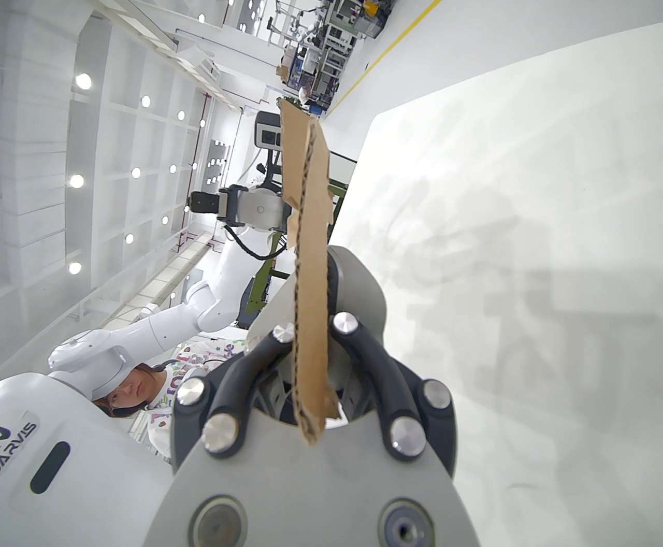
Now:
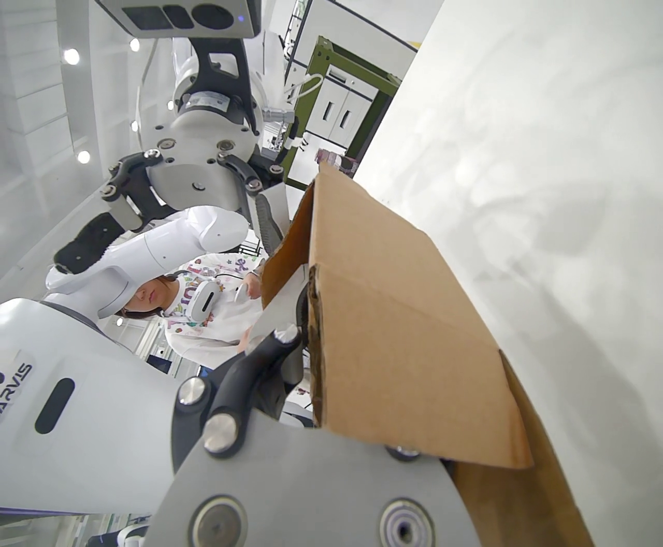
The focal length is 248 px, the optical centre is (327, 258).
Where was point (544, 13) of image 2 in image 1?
[415, 137]
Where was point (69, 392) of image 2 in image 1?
[64, 456]
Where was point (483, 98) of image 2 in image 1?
[393, 189]
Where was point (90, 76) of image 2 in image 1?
[92, 197]
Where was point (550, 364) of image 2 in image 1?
[453, 338]
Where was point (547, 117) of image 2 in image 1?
[424, 193]
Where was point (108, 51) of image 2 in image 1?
[111, 177]
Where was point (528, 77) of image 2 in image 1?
[412, 174]
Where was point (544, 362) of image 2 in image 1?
[450, 338]
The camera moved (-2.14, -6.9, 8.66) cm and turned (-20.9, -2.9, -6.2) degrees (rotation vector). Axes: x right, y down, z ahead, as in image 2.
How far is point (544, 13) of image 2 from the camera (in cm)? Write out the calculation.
Match in image 1: (415, 137)
Lens distortion: too large to triangulate
Depth ≈ 20.3 cm
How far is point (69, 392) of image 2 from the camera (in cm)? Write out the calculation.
Match in image 1: (64, 456)
Lens distortion: too large to triangulate
Depth ≈ 29.5 cm
